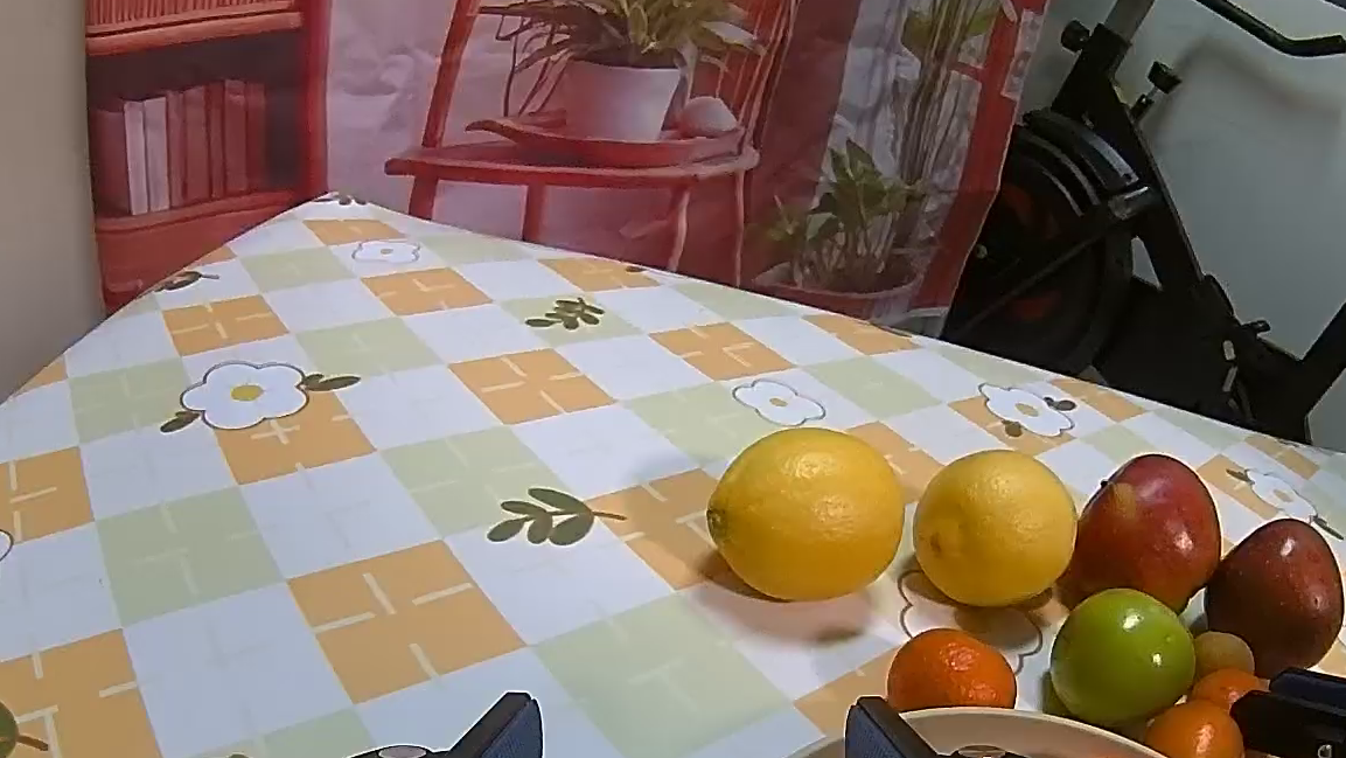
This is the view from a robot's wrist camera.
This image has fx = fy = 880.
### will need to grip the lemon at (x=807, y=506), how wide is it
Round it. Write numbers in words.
Six centimetres.

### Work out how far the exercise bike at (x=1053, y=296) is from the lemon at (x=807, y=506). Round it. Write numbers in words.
One hundred twenty-six centimetres.

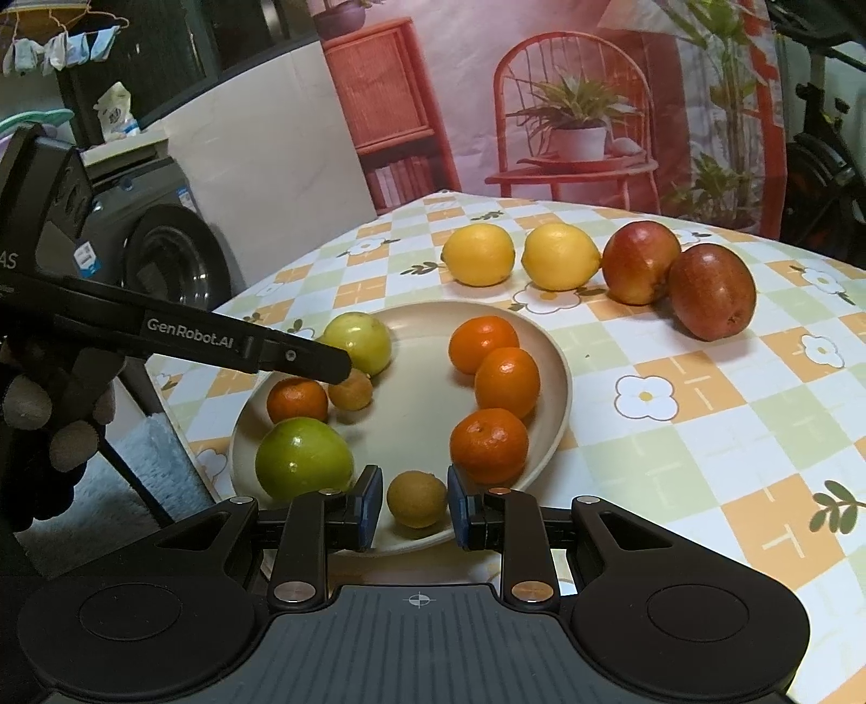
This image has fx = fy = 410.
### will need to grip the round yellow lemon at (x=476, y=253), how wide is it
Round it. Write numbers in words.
Six centimetres.

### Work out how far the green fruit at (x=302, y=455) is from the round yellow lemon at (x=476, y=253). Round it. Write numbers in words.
Twenty-three centimetres.

